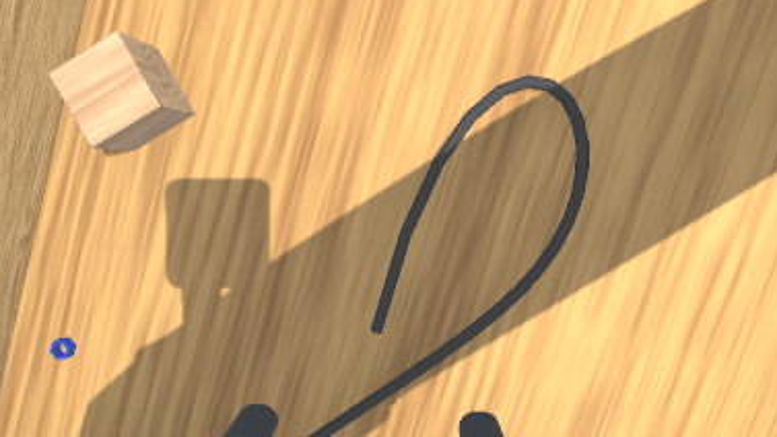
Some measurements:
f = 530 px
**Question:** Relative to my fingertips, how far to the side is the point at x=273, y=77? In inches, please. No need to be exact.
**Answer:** left 2

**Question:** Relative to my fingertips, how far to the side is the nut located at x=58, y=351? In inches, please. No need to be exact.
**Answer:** left 6

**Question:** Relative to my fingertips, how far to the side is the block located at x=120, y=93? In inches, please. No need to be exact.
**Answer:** left 4

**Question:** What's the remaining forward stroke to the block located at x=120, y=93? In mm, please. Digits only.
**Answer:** 76

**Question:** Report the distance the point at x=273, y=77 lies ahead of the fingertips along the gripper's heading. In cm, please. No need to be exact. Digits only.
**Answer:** 11

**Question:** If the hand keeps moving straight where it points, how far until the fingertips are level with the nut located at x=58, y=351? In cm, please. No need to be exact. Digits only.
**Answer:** 11

